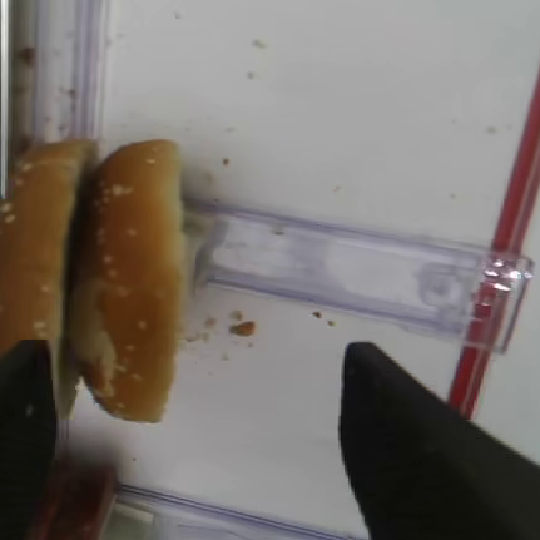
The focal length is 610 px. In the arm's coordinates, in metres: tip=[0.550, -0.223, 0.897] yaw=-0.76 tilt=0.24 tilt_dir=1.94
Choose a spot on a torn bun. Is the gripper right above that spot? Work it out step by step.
Torn bun: pixel (127, 301)
Where the gripper would land: (266, 220)
Error right in the picture: about -0.029 m
Error up in the picture: about -0.001 m
Picture right, in the arm's axes = (cos(yaw), sin(yaw)) = (cos(-0.76), sin(-0.76)) = (0.725, -0.689)
Picture up, in the arm's axes = (-sin(yaw), cos(yaw)) = (0.689, 0.725)
Move = error right * picture right + error up * picture up = -0.029 * (0.725, -0.689) + (-0.001) * (0.689, 0.725) = (-0.022, 0.019) m
Target = tip + move = (0.550, -0.223) + (-0.022, 0.019) = (0.528, -0.204) m
Length of the move = sqrt((-0.022)^2 + 0.019^2) = 0.029 m
Lined up (within 0.02 m)? 0.029 >= 0.02, so no
